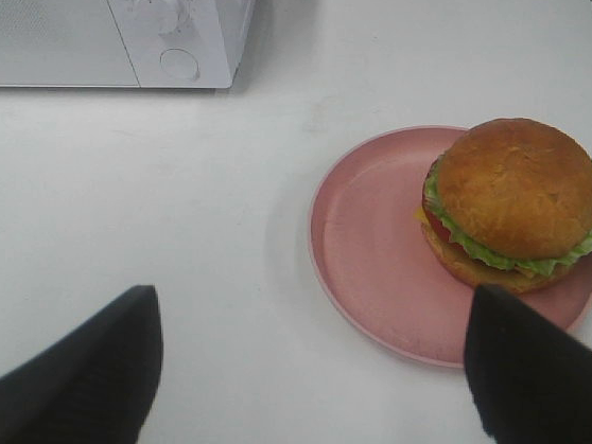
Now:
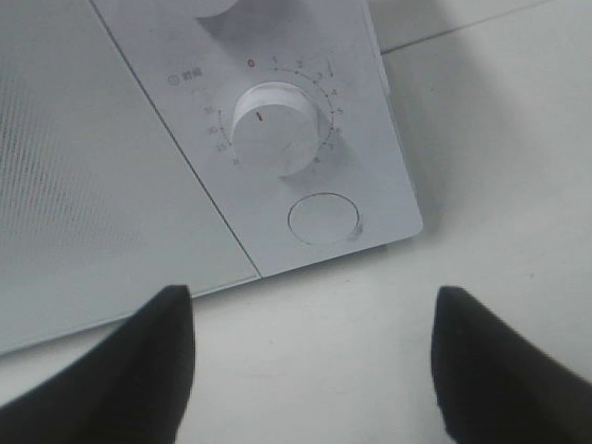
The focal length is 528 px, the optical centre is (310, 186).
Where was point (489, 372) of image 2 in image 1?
on the gripper
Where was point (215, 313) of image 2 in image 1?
[107, 100]
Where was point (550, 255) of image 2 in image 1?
[286, 114]
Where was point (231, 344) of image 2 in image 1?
[115, 117]
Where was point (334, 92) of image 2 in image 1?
[191, 0]
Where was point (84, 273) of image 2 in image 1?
[38, 55]
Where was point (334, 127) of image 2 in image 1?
[190, 17]
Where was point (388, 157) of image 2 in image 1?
[216, 41]
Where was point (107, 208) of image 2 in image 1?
[61, 22]
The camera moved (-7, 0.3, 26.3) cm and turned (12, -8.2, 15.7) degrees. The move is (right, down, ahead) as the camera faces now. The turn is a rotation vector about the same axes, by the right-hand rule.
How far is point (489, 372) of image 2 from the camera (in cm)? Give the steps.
Match in image 1: it moves with the camera, so can't triangulate
Estimated depth: about 9.0 cm
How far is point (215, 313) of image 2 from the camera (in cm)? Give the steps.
Match in image 1: (107, 100)
Lens distortion: small
Without the rotation = (107, 100) rotated by (-12, 8.2, -15.7) degrees = (189, 257)
Disparity in y = 257 - 313 = -56 px
Pixels from centre = 257 - 186 = 71 px
Depth = (focal length * move down - pixels from centre * move ahead) / disparity = (528 * 0.3 - 71 * 26.3) / (-56) = (158.4 - 1867.3) / (-56) = -1708.9 / (-56) = 30.5 cm
